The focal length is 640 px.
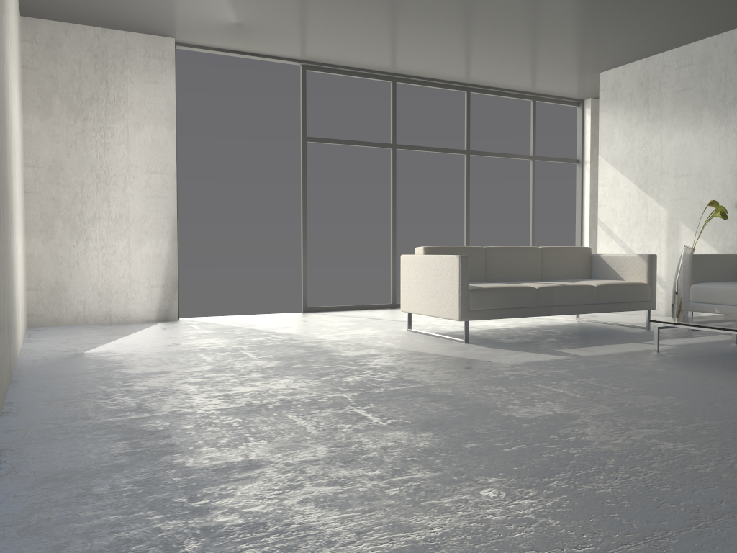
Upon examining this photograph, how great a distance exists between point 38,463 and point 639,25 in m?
5.43

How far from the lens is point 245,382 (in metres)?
2.99

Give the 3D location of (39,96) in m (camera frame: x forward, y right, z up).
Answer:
(5.18, -2.67, 1.46)

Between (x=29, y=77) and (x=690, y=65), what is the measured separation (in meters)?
5.70

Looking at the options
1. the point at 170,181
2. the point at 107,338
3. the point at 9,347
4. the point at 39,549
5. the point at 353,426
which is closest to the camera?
the point at 39,549

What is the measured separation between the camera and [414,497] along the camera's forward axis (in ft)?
5.23

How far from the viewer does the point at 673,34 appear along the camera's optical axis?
219 inches

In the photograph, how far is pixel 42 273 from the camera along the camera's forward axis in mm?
5233

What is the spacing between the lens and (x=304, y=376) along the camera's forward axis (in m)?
3.15

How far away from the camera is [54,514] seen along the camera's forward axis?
1.49m

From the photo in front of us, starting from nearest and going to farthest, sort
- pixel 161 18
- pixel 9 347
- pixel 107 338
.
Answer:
pixel 9 347, pixel 107 338, pixel 161 18

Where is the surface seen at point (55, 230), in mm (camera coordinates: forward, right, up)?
(5262, -2584, 383)

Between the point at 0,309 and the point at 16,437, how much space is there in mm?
617

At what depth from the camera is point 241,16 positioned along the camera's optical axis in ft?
16.8

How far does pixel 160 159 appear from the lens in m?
5.62

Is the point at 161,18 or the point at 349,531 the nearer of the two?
the point at 349,531

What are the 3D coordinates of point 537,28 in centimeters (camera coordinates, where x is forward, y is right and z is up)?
(540, 143, 210)

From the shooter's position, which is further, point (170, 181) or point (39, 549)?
point (170, 181)

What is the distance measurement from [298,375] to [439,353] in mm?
1041

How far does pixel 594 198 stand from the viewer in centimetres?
794

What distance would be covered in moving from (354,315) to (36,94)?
332 cm

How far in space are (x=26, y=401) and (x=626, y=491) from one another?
2.29 meters

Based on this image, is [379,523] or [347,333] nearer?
[379,523]
